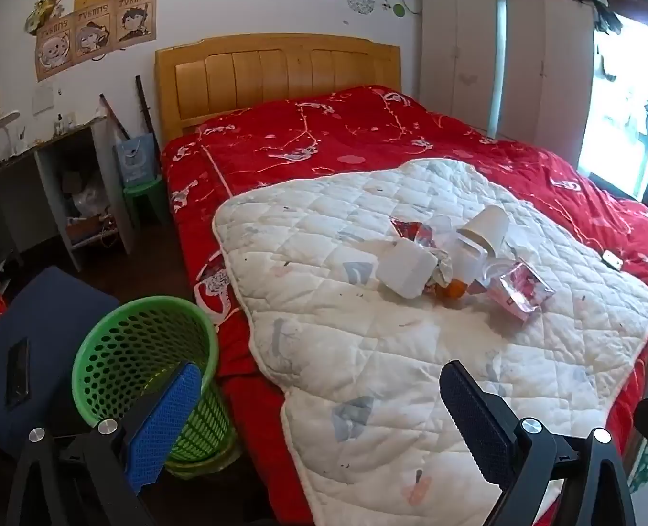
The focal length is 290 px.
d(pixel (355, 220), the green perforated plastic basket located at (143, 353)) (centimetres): 48.4
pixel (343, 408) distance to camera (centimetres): 24.2
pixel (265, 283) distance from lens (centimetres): 37.9
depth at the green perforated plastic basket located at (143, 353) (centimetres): 48.3
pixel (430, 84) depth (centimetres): 202.6
